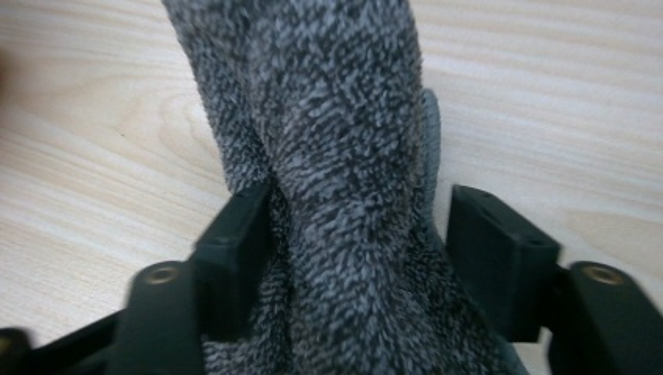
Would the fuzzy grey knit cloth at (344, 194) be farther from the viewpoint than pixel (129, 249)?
No.
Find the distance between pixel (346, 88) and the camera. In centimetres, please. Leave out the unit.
6.9
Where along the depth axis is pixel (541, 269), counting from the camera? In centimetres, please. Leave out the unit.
6.8
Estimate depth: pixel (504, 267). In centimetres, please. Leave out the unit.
7.2
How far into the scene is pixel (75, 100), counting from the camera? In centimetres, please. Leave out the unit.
15.8
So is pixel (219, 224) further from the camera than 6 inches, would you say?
No.
